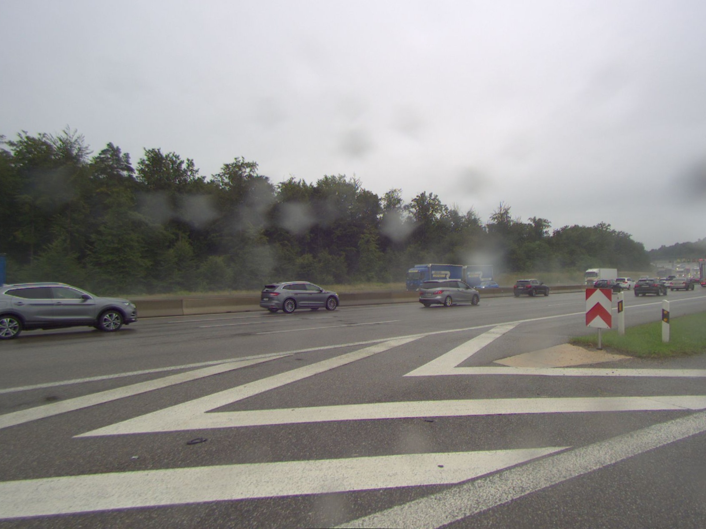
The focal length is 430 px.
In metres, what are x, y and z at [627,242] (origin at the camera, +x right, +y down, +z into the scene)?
(5.29, -0.40, 8.32)

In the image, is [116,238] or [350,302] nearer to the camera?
[350,302]

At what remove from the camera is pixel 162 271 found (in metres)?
67.3

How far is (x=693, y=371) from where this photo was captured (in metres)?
6.56

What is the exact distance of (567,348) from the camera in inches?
331

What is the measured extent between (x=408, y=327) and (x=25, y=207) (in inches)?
3227

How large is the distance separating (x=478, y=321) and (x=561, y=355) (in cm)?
489

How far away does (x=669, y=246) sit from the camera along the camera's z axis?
8.32 metres

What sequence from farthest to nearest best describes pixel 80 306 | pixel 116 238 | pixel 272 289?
pixel 116 238, pixel 272 289, pixel 80 306

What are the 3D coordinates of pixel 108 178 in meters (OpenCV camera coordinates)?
(-44.46, -15.09, 79.57)

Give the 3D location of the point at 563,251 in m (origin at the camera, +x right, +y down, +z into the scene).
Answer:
(4.29, -0.25, 8.80)

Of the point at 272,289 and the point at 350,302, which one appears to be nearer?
the point at 272,289

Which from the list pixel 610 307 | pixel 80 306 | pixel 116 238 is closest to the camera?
pixel 610 307

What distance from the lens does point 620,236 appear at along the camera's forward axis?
8368 millimetres

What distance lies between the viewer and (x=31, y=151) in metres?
72.3

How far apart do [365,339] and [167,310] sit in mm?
15543

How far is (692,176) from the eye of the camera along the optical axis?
318 inches

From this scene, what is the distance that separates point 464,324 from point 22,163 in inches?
3260

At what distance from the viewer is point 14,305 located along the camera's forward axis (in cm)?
1268

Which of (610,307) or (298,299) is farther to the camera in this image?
(298,299)

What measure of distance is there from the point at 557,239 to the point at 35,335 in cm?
1399

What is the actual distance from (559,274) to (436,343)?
2.86 metres

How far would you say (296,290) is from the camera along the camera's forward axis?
2312cm
